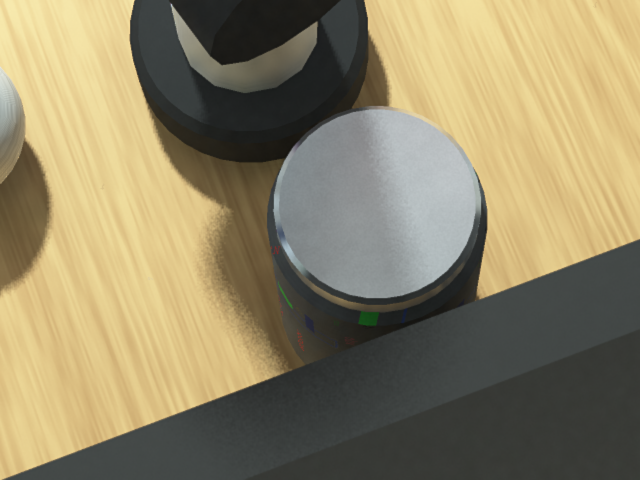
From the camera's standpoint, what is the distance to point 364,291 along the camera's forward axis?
2.741 ft

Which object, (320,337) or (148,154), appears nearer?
(320,337)

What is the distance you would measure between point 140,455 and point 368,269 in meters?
0.304

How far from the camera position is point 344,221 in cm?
84.2

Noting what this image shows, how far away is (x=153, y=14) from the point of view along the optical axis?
989mm

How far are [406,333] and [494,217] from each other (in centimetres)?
45.5

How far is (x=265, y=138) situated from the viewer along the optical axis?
0.977 m

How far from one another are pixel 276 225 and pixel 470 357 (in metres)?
0.304

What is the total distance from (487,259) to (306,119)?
0.097 m

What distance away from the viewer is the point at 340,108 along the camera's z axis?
990 millimetres

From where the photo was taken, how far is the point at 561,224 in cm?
99.7

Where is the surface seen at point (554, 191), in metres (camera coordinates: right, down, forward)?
(0.100, -0.021, 1.001)

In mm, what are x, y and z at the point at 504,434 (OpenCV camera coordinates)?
(48, 51, 618)

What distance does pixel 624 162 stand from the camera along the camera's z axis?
1004 mm

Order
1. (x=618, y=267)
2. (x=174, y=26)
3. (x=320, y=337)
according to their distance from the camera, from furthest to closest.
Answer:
(x=174, y=26) → (x=320, y=337) → (x=618, y=267)

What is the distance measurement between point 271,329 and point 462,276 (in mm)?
154

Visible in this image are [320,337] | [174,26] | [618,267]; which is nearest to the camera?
[618,267]

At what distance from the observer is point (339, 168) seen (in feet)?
2.781

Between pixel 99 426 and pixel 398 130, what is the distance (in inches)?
8.29

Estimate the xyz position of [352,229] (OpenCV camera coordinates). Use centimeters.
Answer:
(1.2, -0.4, 84.2)

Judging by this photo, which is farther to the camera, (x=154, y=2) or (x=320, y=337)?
(x=154, y=2)

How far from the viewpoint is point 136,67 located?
0.987 m
